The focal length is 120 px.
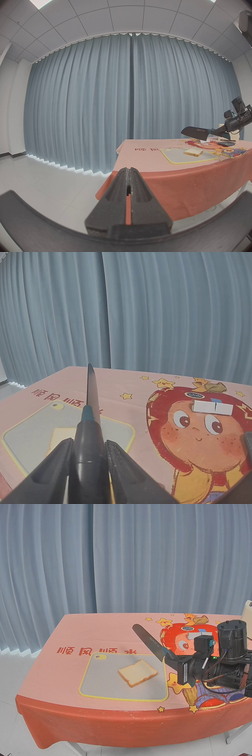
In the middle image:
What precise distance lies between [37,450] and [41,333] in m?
1.60

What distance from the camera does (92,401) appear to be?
120 mm

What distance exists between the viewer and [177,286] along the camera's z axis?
75.8cm

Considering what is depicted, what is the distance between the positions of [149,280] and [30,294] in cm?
146.8

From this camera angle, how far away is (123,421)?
0.26 metres

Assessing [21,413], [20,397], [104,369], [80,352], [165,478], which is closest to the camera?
[165,478]

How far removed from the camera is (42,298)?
1006 millimetres

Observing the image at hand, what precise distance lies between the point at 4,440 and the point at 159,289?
1.15 meters

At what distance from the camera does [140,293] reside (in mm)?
850

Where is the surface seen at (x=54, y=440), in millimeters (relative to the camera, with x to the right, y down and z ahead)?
(-126, 119, 172)

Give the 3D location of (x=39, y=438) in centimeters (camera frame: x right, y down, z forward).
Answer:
(-16.8, 12.8, 17.9)

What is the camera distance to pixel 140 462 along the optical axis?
0.17m

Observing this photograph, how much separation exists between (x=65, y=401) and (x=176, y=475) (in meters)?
0.32

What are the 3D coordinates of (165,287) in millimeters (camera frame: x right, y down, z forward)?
(343, -673, 774)

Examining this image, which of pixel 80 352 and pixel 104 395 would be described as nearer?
pixel 104 395

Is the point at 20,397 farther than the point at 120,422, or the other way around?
the point at 20,397

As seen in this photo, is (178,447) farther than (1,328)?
No

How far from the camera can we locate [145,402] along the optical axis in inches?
13.03

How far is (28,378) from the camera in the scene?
1670 millimetres

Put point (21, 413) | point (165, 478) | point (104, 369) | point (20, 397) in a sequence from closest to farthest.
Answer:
1. point (165, 478)
2. point (21, 413)
3. point (20, 397)
4. point (104, 369)

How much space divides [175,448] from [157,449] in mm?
35

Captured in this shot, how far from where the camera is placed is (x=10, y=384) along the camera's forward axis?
2.00m

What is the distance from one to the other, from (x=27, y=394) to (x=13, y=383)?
9.195 feet
